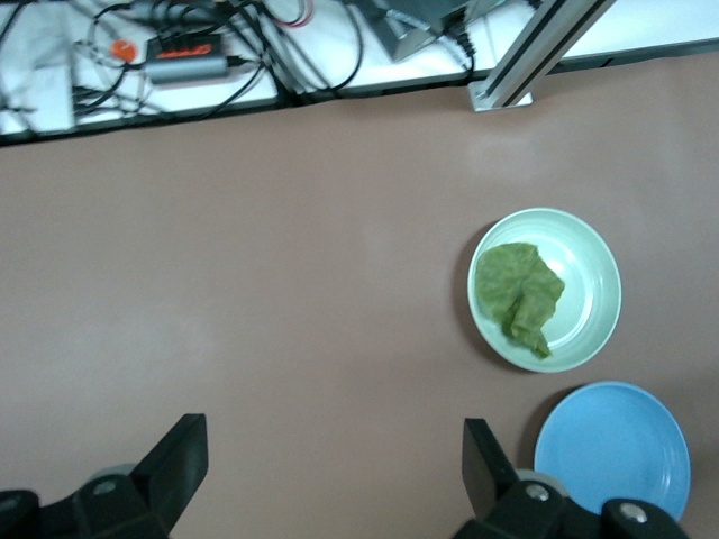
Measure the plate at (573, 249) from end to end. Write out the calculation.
Physical size ≈ 20.0 cm
Endpoints: (544, 208), (544, 372)
Apparent size = 372 - 208 = 164 px
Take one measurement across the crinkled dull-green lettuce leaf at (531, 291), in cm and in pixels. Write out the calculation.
Physical size ≈ 9.6 cm
Endpoints: (495, 320), (554, 274)
Apparent size = √((554 - 495)² + (320 - 274)²) = 75 px
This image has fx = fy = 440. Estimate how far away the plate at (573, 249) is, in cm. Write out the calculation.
Distance from the camera = focal length × physical size / apparent size = 440 × 20.0 / 164 = 53.7 cm
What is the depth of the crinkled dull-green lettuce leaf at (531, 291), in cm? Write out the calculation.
Distance from the camera = focal length × physical size / apparent size = 440 × 9.6 / 75 = 56.3 cm
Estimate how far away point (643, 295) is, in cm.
56.9
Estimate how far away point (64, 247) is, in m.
0.488
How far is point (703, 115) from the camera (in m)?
0.613
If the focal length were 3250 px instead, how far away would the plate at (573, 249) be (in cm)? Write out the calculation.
Distance from the camera = focal length × physical size / apparent size = 3250 × 20.0 / 164 = 396.3 cm
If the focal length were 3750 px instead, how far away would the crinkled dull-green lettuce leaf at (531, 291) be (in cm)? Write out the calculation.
Distance from the camera = focal length × physical size / apparent size = 3750 × 9.6 / 75 = 480.0 cm
